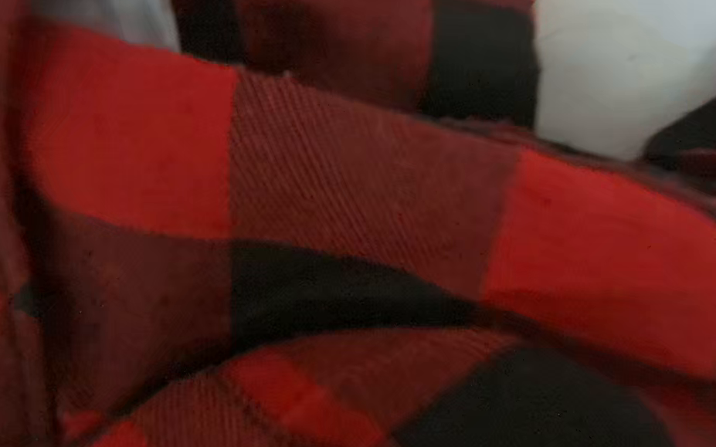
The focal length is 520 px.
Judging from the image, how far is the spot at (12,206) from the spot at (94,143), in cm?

1.5

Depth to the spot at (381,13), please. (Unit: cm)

10.1

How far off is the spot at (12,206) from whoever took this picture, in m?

0.076

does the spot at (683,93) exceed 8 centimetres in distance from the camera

yes

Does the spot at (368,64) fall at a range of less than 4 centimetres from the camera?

no

